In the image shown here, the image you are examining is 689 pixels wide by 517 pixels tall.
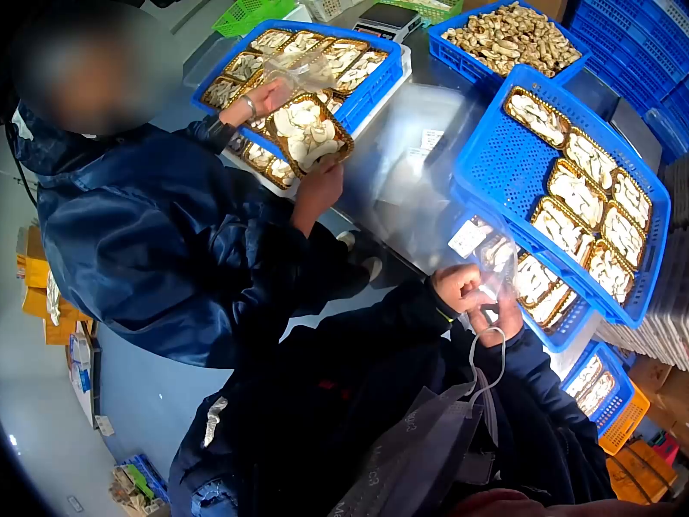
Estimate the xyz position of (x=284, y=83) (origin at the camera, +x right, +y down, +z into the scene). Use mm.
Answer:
(-153, -422, 531)

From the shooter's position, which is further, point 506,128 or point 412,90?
point 412,90

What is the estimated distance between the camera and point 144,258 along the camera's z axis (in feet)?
0.78

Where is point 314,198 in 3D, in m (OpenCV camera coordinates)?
(-0.045, -0.089, 0.389)

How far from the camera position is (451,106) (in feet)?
2.02

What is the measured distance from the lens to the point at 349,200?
758 mm

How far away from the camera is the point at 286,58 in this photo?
0.60 m

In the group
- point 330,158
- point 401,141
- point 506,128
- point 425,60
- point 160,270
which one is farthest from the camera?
point 425,60

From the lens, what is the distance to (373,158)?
2.253 feet

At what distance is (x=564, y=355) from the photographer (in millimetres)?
510

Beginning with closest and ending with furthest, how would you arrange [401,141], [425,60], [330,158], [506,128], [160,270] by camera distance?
[160,270], [330,158], [506,128], [401,141], [425,60]

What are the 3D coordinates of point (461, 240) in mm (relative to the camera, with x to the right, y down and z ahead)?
(191, -28, 403)

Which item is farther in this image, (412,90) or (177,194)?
(412,90)

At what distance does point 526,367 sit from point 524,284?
0.28 m

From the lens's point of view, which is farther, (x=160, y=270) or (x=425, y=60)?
(x=425, y=60)

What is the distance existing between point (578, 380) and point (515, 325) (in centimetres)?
71.7

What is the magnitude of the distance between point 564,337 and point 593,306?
10.6 centimetres

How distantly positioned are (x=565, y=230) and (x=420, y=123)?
0.46 metres

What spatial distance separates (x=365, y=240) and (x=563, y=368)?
119.6 centimetres

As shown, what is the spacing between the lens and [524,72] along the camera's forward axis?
402mm

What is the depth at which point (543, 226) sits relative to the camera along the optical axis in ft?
1.47

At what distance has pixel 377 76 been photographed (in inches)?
20.53

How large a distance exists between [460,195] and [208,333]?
0.52m
